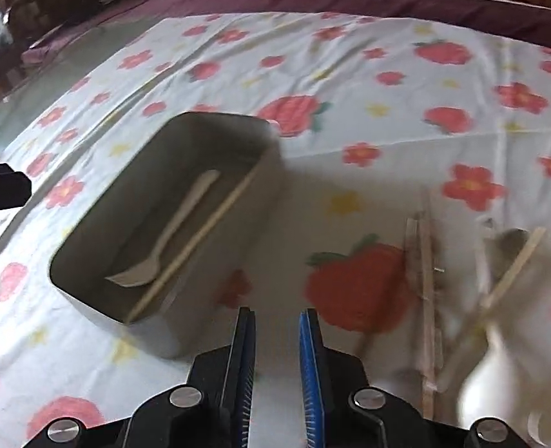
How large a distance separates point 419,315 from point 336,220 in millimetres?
105

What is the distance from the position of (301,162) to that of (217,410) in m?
0.312

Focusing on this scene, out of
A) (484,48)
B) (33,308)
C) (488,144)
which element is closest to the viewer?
(33,308)

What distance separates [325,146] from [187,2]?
3.683ft

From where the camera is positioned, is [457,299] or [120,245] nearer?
[457,299]

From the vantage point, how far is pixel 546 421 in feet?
0.566

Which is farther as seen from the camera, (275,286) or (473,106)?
(473,106)

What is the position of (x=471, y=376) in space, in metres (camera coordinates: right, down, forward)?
(0.123, 0.096, 0.215)

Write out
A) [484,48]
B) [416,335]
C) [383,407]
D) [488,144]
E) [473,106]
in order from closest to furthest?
[383,407], [416,335], [488,144], [473,106], [484,48]

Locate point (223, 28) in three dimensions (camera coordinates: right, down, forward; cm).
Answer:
(-9.3, -35.2, 65.0)

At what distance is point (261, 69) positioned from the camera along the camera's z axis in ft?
1.682

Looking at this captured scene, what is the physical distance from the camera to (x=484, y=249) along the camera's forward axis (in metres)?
0.269

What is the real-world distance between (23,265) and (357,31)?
552 millimetres

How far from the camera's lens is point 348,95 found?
1.431 ft

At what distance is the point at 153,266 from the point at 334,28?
47.0cm

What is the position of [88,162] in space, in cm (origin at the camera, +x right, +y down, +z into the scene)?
(-22.9, -7.5, 44.6)

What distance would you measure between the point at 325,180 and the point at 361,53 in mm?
254

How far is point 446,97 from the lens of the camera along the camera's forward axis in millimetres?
406

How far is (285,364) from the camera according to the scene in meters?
0.248

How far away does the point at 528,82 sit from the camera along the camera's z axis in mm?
405

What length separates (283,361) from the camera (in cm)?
25.0

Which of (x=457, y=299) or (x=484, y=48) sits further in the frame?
(x=484, y=48)

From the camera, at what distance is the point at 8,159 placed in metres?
0.514
